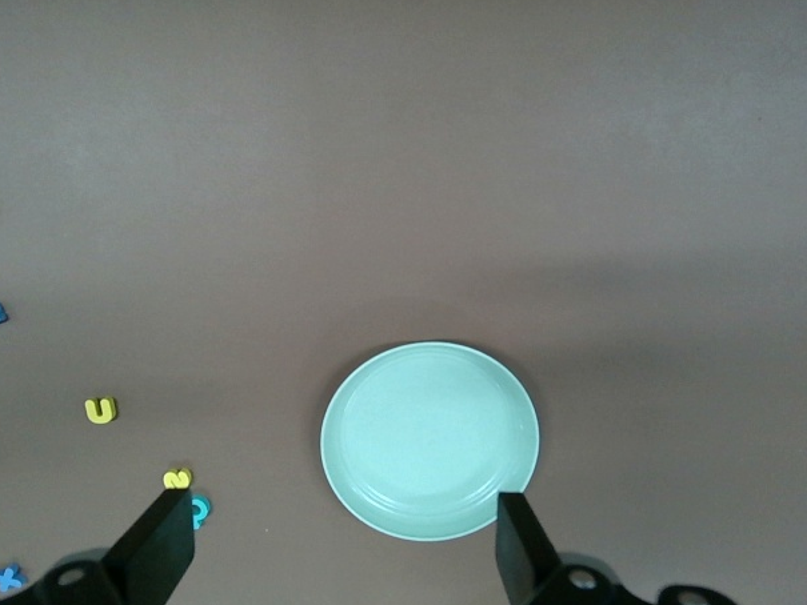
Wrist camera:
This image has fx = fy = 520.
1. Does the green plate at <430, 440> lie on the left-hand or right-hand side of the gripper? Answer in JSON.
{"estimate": "right"}
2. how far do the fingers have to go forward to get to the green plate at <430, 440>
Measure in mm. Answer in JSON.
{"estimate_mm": 315}
